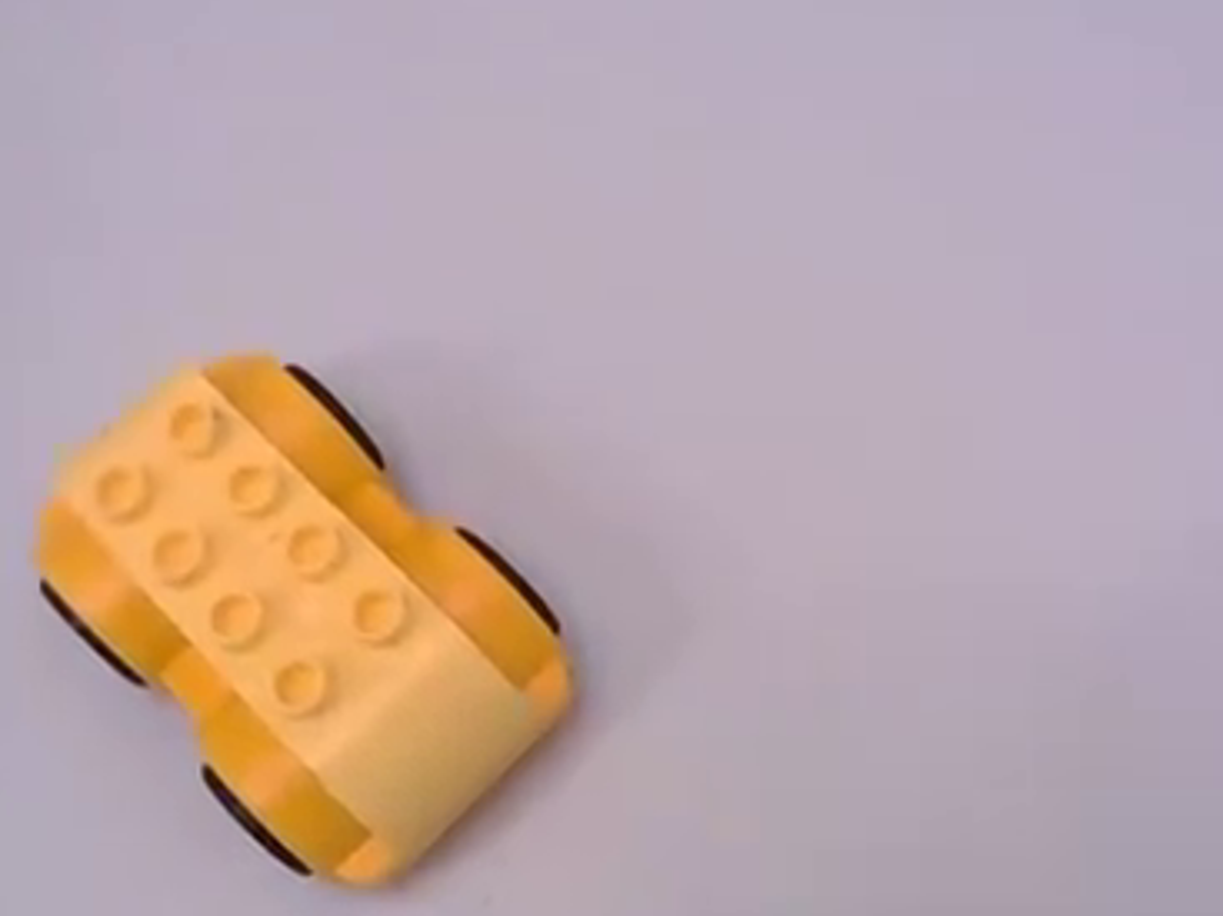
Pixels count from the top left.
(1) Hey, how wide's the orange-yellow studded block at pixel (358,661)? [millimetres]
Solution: 50 mm
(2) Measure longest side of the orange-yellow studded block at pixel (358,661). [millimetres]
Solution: 88 mm
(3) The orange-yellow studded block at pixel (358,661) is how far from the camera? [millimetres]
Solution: 203 mm
